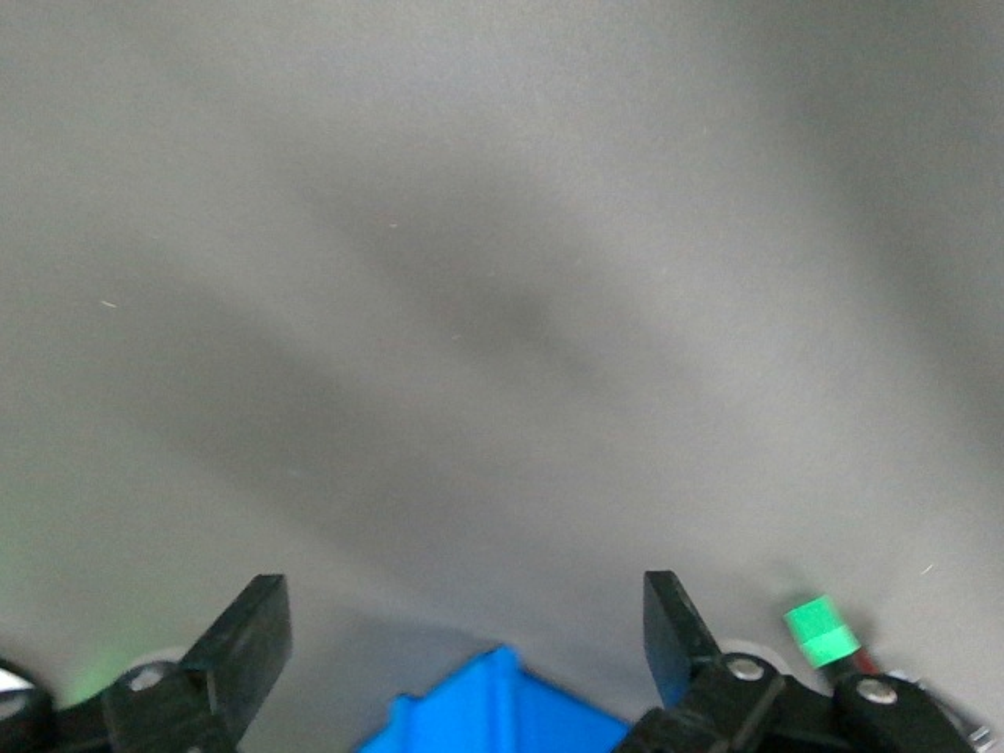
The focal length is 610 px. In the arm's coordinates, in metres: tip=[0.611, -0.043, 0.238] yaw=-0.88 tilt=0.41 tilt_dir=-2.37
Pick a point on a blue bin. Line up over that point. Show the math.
Blue bin: at (490, 706)
Where the gripper would land: (474, 298)
Offset right in the picture ≈ -0.002 m
Offset up in the picture ≈ -0.333 m
Picture right, in the arm's axes = (cos(yaw), sin(yaw)) = (cos(-0.88), sin(-0.88)) = (0.637, -0.771)
Picture up, in the arm's axes = (-sin(yaw), cos(yaw)) = (0.771, 0.637)
Move = offset right × picture right + offset up × picture up = -0.002 × (0.637, -0.771) + (-0.333) × (0.771, 0.637) = (-0.258, -0.211) m
Target = tip + move = (0.611, -0.043) + (-0.258, -0.211) = (0.353, -0.254) m
Length of the move = √((-0.258)² + (-0.211)²) = 0.333 m
Lined up already (within 0.02 m)? 0.333 ≥ 0.02, so no
